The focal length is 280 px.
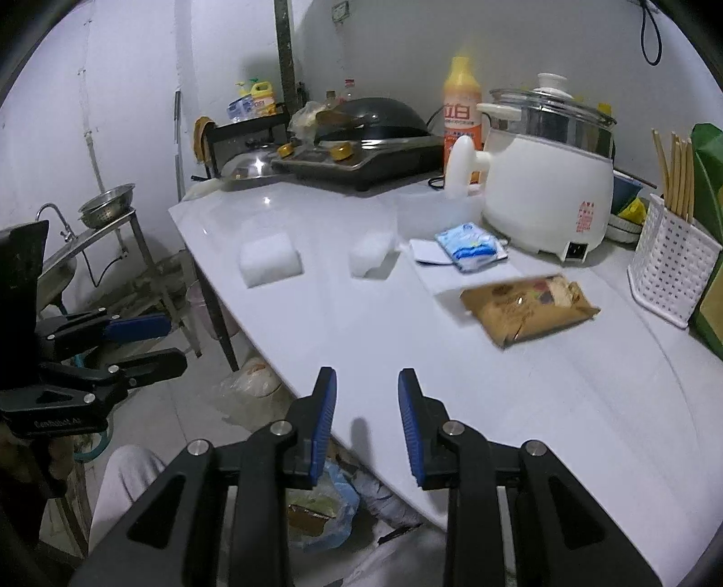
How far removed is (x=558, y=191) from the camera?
0.216m

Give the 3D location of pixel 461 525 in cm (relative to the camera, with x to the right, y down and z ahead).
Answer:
(2.1, 4.8, 4.0)

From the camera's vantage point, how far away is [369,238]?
27.4 cm

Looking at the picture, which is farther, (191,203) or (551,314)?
(191,203)

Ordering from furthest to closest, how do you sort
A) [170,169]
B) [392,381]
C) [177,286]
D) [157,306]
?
[177,286], [157,306], [170,169], [392,381]

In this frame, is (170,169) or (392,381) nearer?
(392,381)

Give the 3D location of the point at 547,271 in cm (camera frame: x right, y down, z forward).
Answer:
(20.3, -2.5, 25.4)

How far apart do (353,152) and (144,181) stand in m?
1.411

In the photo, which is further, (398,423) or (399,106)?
(399,106)

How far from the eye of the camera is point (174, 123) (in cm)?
106.7

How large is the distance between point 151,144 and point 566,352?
1800 millimetres

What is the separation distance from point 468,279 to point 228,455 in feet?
0.797

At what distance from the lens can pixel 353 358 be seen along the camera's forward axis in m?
0.191

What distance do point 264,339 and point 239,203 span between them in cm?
44.9

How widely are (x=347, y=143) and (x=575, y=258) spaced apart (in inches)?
15.68

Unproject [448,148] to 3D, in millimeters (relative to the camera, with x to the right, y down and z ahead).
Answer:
(118, -200, 332)

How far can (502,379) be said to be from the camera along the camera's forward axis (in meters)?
0.162

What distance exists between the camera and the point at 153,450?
739mm

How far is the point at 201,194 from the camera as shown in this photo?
2.307 feet

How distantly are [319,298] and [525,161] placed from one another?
25.2 centimetres

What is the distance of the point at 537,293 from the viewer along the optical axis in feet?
0.634

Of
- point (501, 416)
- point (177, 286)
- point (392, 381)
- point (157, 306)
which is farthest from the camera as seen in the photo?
point (177, 286)

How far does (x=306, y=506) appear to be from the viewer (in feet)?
1.740
